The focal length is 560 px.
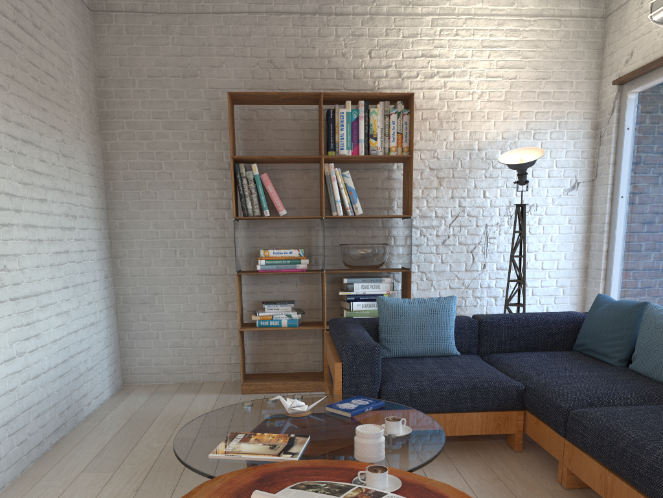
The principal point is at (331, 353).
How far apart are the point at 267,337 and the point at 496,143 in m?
2.43

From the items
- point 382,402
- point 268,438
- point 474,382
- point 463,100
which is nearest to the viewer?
point 268,438

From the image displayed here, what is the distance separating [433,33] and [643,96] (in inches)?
63.6

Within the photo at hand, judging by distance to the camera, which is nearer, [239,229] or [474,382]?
[474,382]

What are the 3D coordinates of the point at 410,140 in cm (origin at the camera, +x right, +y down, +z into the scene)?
(58, -156, 413)

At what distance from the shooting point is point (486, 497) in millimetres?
2593

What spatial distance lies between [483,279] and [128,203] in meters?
2.94

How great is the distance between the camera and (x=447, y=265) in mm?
4694

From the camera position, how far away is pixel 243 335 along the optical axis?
15.1 feet

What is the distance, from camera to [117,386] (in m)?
4.52

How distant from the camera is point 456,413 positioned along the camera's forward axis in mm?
3053

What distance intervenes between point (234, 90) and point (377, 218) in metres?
1.46

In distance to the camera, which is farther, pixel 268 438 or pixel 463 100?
pixel 463 100

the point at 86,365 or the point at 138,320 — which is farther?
the point at 138,320

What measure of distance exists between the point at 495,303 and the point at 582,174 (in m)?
1.24

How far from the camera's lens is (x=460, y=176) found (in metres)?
4.56

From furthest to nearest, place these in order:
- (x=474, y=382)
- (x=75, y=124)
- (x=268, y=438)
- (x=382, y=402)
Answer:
(x=75, y=124) → (x=474, y=382) → (x=382, y=402) → (x=268, y=438)

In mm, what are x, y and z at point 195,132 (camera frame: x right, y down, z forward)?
(-1051, -1708, 4353)

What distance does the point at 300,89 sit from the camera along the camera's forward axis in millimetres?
4345

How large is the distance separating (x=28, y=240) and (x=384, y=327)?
2.11 meters

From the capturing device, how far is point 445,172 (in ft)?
14.9

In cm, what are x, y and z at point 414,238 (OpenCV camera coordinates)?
(68, -95, 463)

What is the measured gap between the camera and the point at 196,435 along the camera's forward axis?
2.24 m
